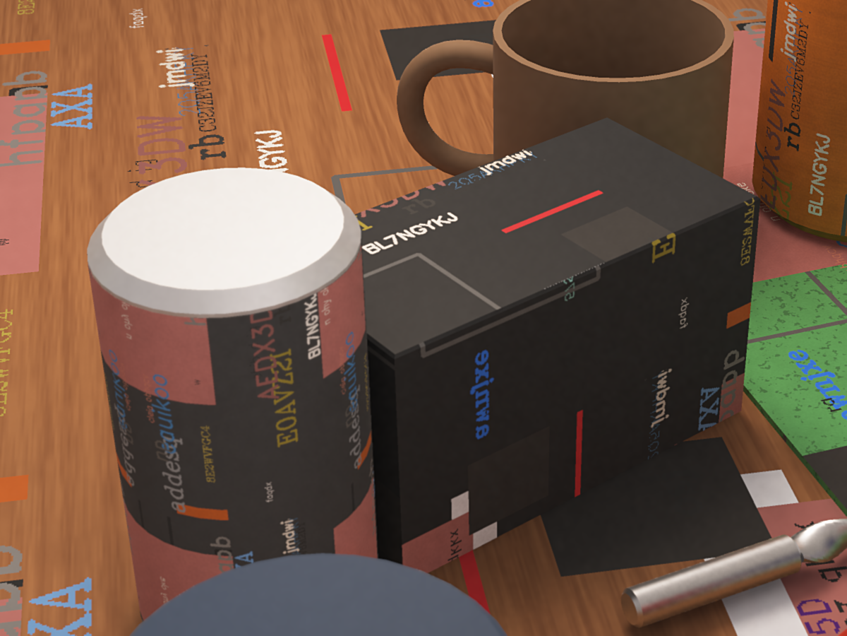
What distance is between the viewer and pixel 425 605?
12.30 inches

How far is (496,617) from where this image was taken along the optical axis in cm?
48.6

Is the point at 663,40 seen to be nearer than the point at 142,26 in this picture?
Yes

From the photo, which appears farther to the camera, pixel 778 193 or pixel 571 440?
pixel 778 193

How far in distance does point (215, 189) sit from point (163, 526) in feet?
0.279

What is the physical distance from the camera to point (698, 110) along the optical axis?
0.600 meters

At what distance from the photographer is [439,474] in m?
0.485

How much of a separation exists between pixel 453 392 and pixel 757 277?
0.622 feet

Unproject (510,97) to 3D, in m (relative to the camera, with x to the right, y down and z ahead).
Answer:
(0.030, -0.076, 0.610)

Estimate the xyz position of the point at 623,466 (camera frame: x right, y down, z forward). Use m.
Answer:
(0.061, 0.045, 0.536)

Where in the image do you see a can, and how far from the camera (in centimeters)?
(235, 374), 41.0 centimeters

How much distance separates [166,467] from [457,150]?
0.260 meters

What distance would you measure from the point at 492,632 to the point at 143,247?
0.154 meters

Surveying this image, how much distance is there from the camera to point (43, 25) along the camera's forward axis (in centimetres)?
83.1

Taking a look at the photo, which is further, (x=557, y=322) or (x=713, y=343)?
(x=713, y=343)

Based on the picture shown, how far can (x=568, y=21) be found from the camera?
2.152 ft

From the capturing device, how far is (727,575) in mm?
480

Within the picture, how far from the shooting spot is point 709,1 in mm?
835
